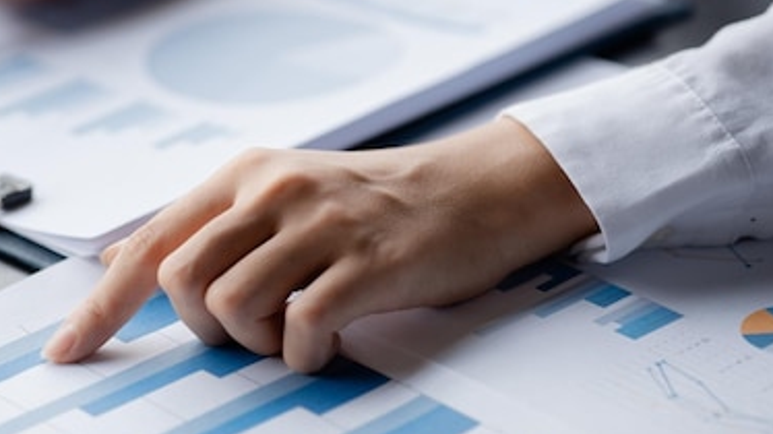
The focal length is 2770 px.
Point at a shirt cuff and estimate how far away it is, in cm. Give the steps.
Location: (635, 153)
Opposite edges: (507, 108), (747, 189)
Size in pixels = √((747 - 507)² + (189 - 108)²) = 253 px
Actual size ≈ 7.6 cm
Depth = focal length × actual size / size in pixels = 2770 × 7.6 / 253 = 83.2 cm
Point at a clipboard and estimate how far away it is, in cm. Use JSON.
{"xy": [160, 77], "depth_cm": 94.4}
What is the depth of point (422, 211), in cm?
81.2
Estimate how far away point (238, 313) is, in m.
0.785
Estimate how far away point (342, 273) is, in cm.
78.9
